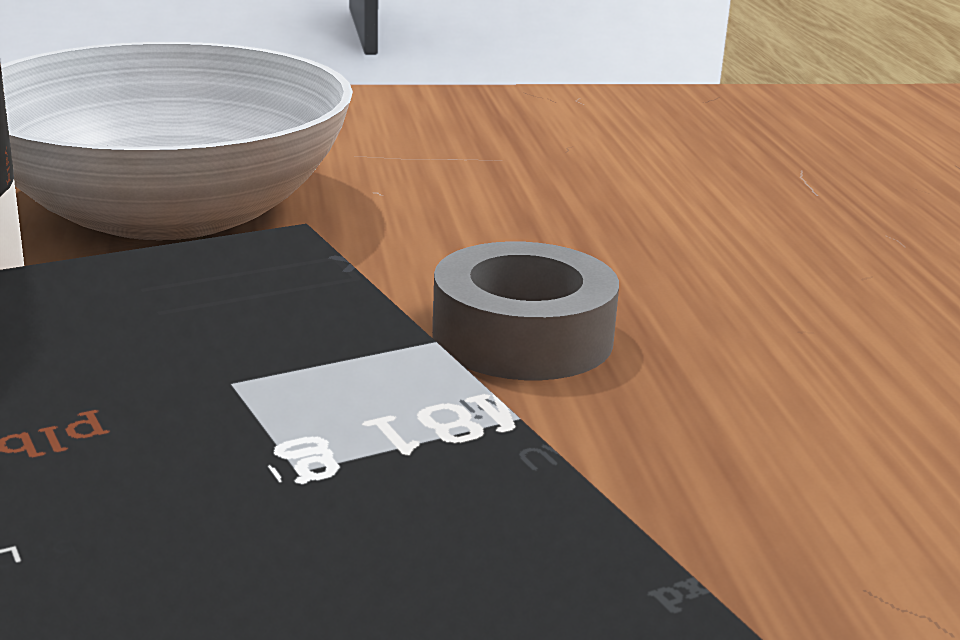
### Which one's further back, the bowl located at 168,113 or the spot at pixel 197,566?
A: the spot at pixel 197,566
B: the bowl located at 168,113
B: the bowl located at 168,113

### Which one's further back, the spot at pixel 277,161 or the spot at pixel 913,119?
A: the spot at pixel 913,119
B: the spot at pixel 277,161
A: the spot at pixel 913,119

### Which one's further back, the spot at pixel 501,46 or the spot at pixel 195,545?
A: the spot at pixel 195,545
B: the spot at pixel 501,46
B: the spot at pixel 501,46

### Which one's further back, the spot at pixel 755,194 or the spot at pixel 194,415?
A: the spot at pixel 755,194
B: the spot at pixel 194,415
A: the spot at pixel 755,194

